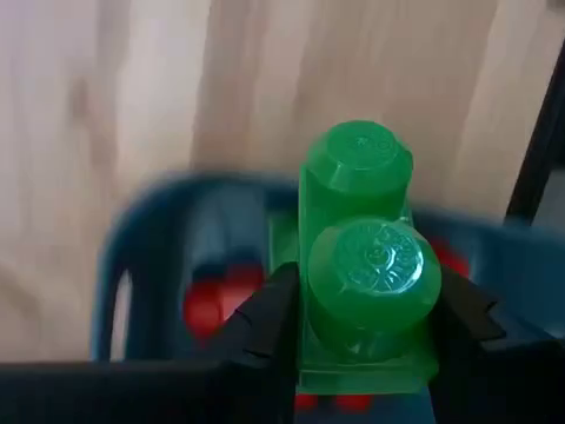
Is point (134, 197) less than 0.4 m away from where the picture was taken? yes
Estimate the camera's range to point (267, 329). 0.067 m
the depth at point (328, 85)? 0.197 m
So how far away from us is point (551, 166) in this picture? 0.224 m
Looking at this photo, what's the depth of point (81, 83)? 0.184 m
